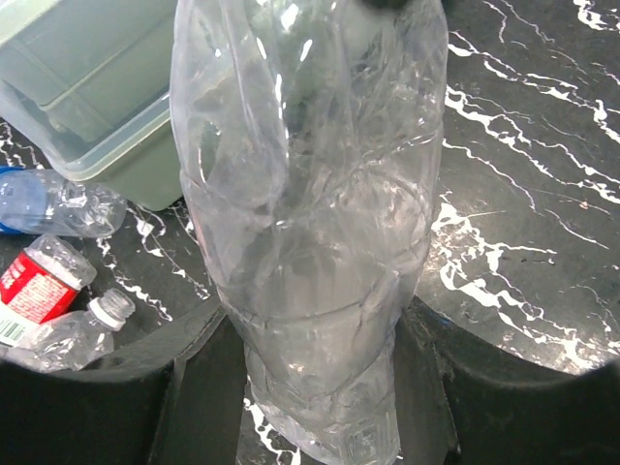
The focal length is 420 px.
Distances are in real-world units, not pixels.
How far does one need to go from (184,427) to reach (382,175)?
0.190ft

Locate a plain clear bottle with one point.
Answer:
(310,194)

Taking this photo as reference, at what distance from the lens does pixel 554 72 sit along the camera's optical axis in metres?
0.38

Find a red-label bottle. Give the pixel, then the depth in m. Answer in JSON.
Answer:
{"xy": [29, 291], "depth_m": 0.349}

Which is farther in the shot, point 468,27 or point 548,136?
point 468,27

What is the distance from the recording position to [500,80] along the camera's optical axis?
384 millimetres

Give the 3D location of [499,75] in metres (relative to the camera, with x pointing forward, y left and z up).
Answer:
(0.386, -0.178, 0.148)

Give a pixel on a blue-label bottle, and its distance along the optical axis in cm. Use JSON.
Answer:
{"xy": [10, 199], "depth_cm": 37.3}

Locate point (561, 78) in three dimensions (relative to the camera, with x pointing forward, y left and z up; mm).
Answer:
(372, -230, 140)

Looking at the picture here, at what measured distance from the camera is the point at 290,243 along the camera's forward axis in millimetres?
79

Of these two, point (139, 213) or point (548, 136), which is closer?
point (548, 136)

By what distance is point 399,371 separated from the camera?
0.11m

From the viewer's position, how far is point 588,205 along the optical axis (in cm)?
33.0

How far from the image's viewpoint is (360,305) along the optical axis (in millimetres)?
86

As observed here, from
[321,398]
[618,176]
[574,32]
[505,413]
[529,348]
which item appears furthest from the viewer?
[574,32]

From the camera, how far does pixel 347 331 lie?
0.09 metres

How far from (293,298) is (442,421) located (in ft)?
0.11

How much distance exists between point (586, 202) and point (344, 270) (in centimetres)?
33.3

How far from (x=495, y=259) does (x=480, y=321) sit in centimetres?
5.2

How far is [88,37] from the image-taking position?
0.25 meters
